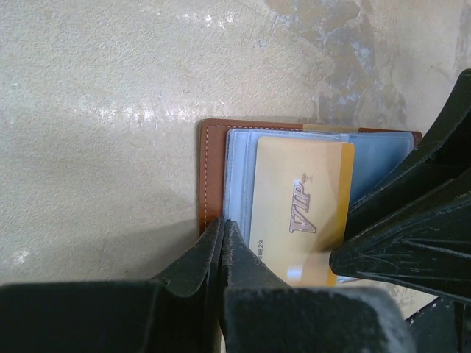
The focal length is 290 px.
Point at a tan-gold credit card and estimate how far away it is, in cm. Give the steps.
Location: (303, 176)
Endpoints: (252, 208), (346, 216)
Span in the image = sqrt((346 - 252)**2 + (216 - 208)**2) = 94 px
Physical span ~ 5.4 cm
Distance from the camera = focal length * physical span / span in the image = 290 * 5.4 / 94 = 16.7 cm
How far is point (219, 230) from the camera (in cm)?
12.4
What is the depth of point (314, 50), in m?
0.18
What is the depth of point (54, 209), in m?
0.11
